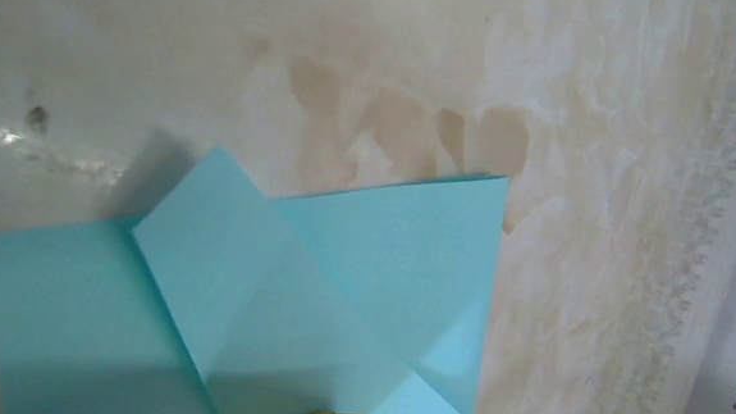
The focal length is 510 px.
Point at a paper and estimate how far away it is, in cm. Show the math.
Position in the image: (106, 410)
Opposite edges: (1, 401), (193, 370)
Size in pixels = √((193 − 1)² + (401 − 370)²) = 194 px
Actual size ≈ 2.3 cm
Distance from the camera = focal length × actual size / size in pixels = 510 × 2.3 / 194 = 6.0 cm
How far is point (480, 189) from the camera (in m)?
0.11
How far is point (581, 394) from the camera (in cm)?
21.9
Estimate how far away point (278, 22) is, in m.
0.07
